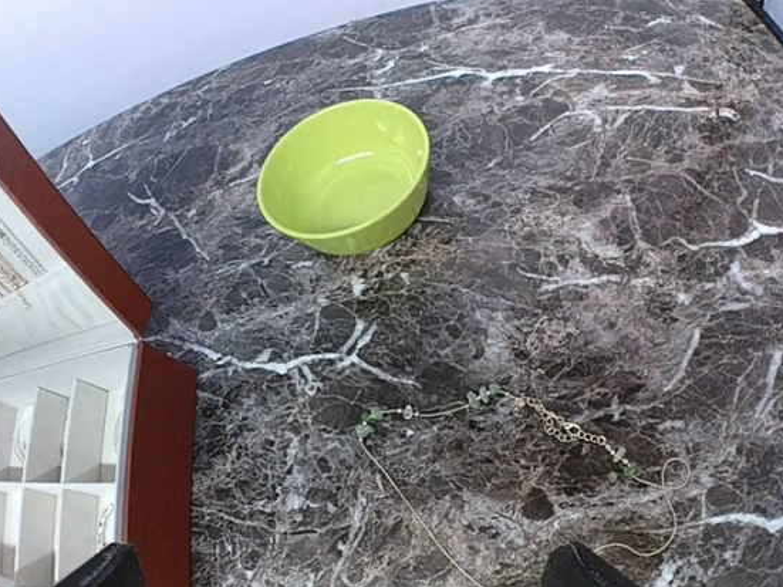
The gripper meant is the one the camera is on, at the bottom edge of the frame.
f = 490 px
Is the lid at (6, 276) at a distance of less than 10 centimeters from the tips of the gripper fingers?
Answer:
No.
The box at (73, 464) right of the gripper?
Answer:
No.
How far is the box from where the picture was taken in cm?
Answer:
30.3 centimeters.
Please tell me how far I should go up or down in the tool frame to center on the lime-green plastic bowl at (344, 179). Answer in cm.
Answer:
4.0 centimeters up.
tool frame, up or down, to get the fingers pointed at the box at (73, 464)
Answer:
Down.
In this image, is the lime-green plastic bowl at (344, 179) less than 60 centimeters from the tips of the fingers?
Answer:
Yes.
